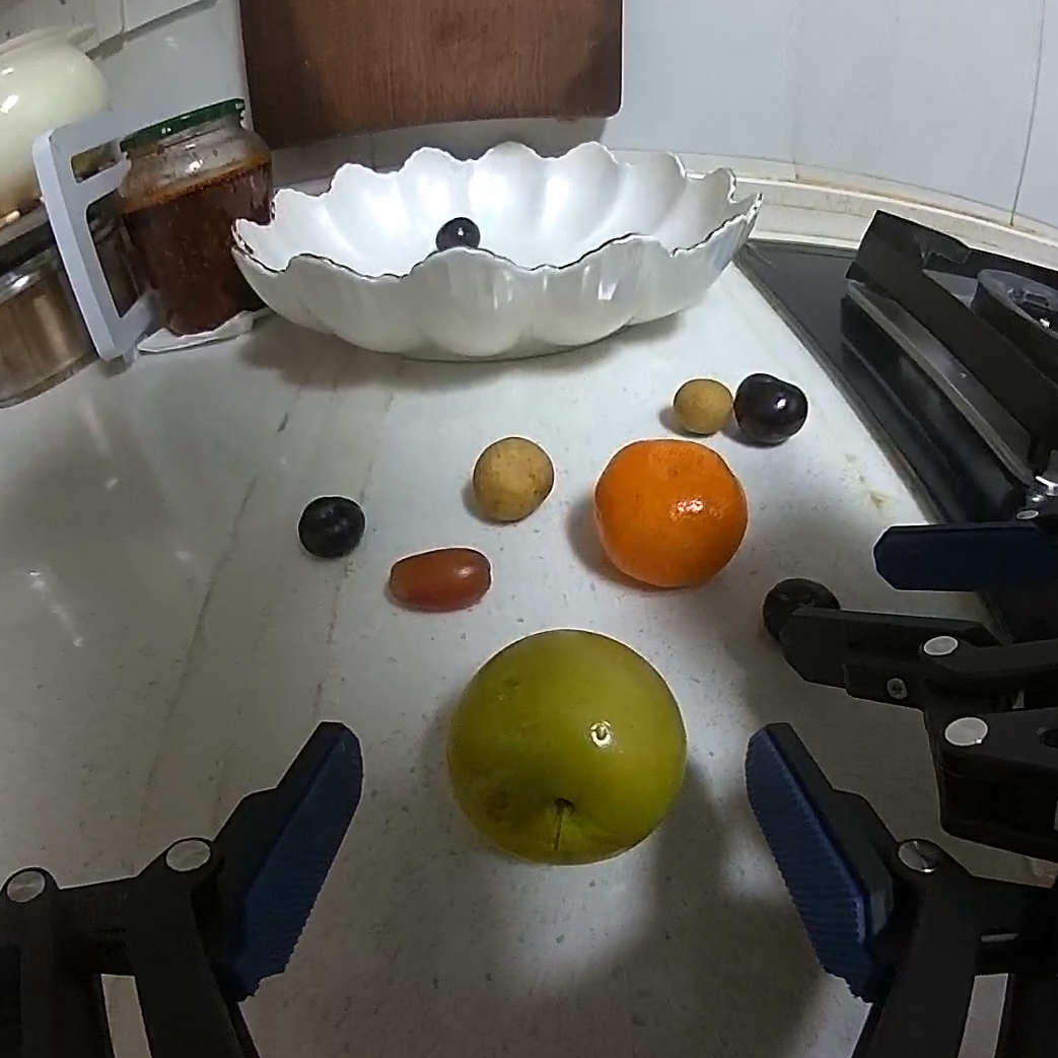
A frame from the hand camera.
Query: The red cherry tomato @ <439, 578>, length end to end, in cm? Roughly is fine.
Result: 3
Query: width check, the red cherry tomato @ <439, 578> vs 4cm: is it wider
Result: No
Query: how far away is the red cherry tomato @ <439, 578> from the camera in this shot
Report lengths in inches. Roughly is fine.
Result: 7
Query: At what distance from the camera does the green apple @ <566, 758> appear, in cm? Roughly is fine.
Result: 11
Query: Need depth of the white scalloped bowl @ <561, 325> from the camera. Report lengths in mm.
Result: 242
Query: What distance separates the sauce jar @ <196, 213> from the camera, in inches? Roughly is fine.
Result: 11
